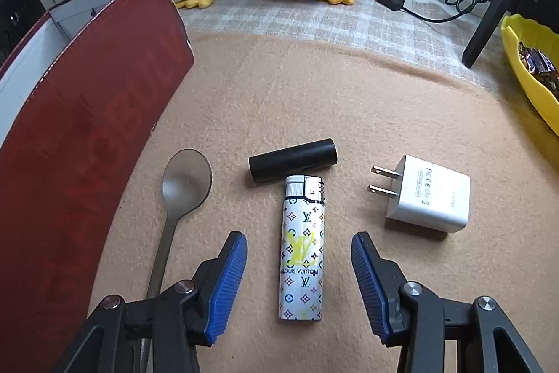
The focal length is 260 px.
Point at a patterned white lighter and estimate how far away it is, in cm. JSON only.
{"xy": [302, 251], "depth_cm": 13.4}
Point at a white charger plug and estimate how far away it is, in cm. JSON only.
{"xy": [427, 200], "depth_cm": 13.0}
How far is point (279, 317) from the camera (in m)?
0.122
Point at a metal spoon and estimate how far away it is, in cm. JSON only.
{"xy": [179, 202], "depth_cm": 15.2}
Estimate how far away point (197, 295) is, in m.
0.075
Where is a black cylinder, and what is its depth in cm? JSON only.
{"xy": [293, 160], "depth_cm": 15.3}
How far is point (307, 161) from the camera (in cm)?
15.4
